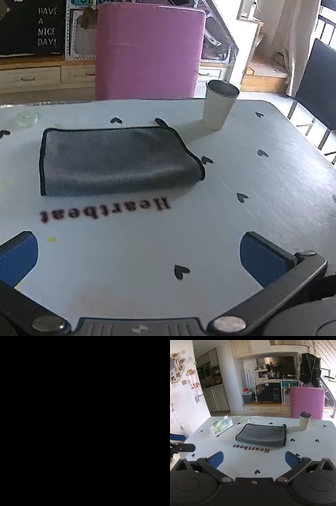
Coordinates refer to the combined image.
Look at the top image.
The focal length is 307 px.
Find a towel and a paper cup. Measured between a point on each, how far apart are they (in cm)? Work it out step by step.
Towel: pixel (117, 160), depth ~ 58.2 cm
Paper cup: pixel (217, 106), depth ~ 68.7 cm
Gap in the image plane ~ 25.7 cm
Depth gap = 68.7 - 58.2 = 10.5 cm
Distance = sqrt(gap in the image plane**2 + depth gap**2) = sqrt(25.7**2 + 10.5**2) = 27.8 cm
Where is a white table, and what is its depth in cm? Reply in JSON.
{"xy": [98, 232], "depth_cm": 46.4}
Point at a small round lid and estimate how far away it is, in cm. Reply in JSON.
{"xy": [27, 118], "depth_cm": 65.9}
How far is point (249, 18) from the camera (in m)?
2.244
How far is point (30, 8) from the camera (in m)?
1.830
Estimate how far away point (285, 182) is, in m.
0.617
